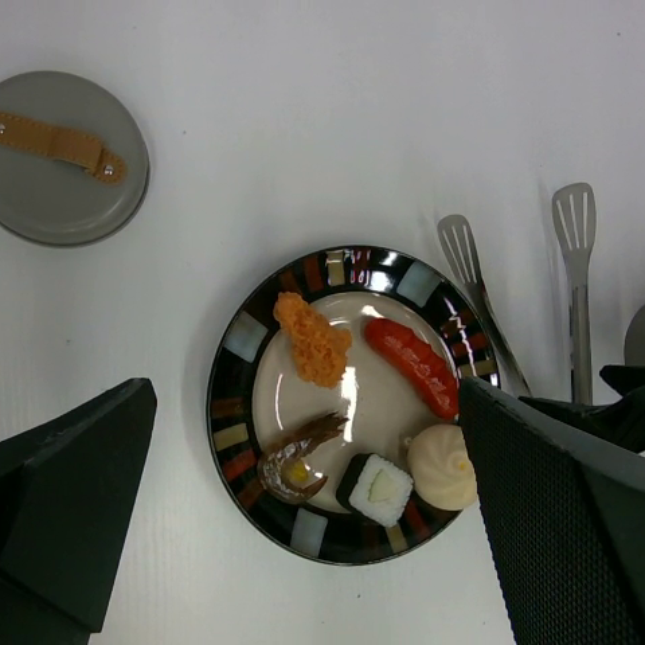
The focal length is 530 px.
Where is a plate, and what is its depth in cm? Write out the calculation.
Location: (260, 399)
Endpoints: (298, 553), (395, 251)
Apparent size = √((395 - 298)² + (553 - 251)²) = 317 px
Actual size ≈ 21.9 cm
Distance = focal length × actual size / apparent size = 530 × 21.9 / 317 = 36.6 cm
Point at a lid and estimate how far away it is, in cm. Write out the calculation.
Location: (54, 153)
Endpoints: (55, 71), (55, 245)
Apparent size = 245 - 71 = 174 px
Actual size ≈ 10.7 cm
Distance = focal length × actual size / apparent size = 530 × 10.7 / 174 = 32.6 cm
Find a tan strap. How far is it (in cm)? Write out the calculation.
Location: (20, 133)
Endpoints: (50, 158), (61, 126)
Apparent size = √((61 - 50)² + (158 - 126)²) = 34 px
Actual size ≈ 2.0 cm
Distance = focal length × actual size / apparent size = 530 × 2.0 / 34 = 31.2 cm
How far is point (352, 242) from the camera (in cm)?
39.8
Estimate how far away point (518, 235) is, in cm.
44.2
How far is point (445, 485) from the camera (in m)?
0.360
